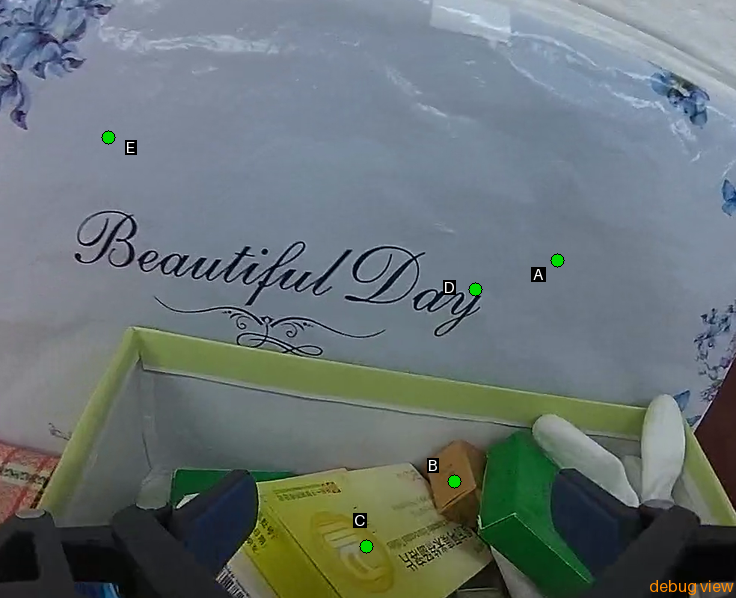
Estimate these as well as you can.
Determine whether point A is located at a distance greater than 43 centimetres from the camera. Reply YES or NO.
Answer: NO
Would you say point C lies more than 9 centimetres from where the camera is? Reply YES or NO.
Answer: YES
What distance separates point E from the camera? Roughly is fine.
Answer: It's roughly 19 centimetres from the lens.
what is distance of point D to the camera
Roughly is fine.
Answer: 23 centimetres from the camera.
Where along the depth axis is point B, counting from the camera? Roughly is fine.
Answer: The camera is 24 centimetres from point B.
